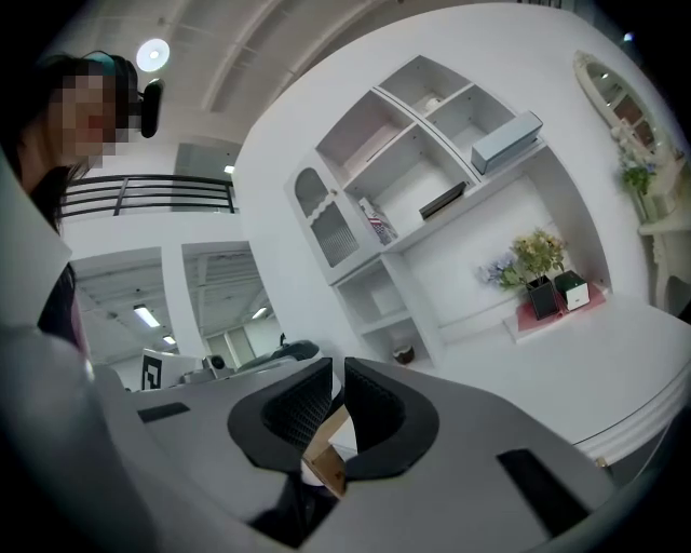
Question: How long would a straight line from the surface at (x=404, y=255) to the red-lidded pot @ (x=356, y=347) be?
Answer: I can't answer that: there isn't a red-lidded pot in the photo.

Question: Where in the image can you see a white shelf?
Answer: (x=410, y=174)

